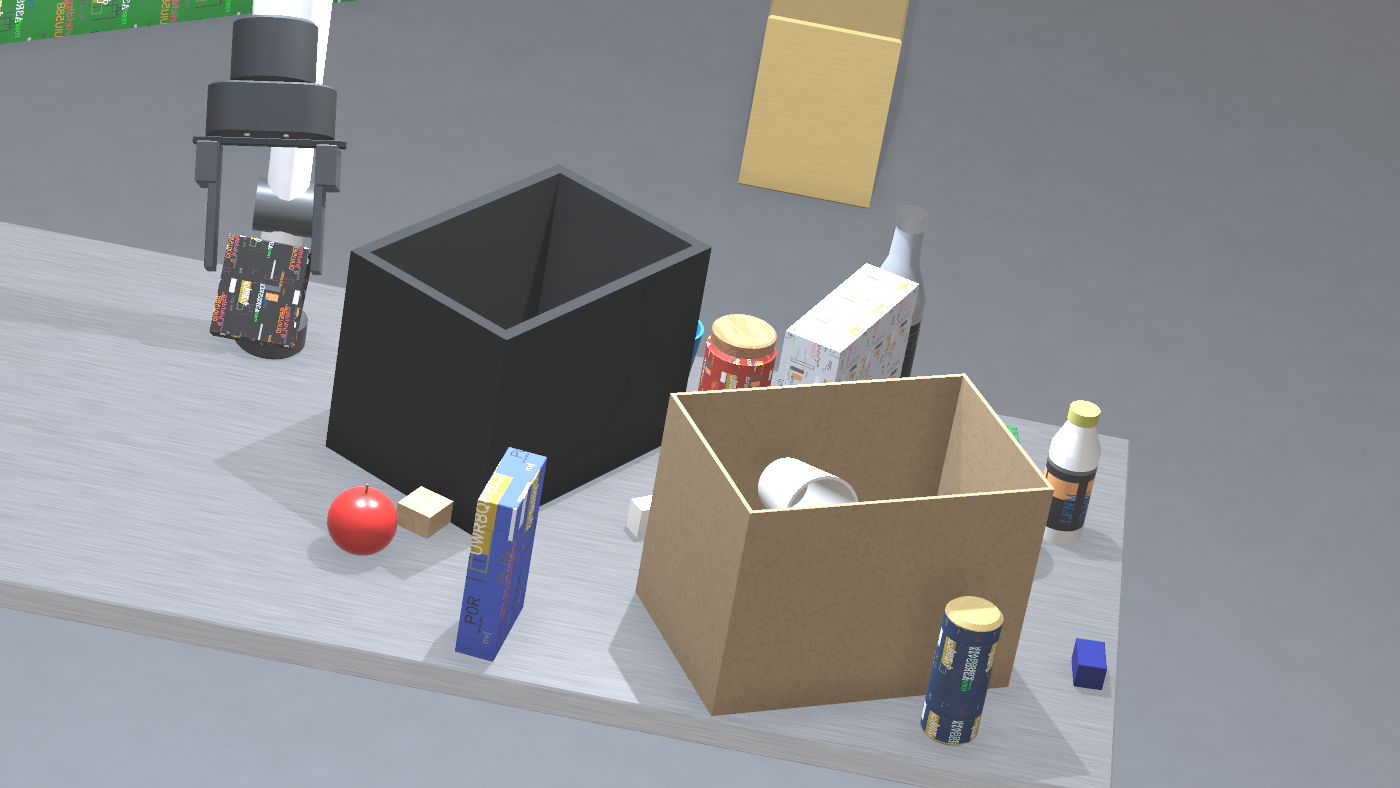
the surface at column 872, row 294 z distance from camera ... 14 ft
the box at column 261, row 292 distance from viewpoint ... 12 ft
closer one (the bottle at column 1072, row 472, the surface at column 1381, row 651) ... the bottle at column 1072, row 472
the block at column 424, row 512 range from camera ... 13 ft
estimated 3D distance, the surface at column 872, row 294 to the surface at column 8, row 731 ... 5 ft
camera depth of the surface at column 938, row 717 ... 13 ft
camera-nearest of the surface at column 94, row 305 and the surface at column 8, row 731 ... the surface at column 94, row 305
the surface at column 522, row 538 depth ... 13 ft
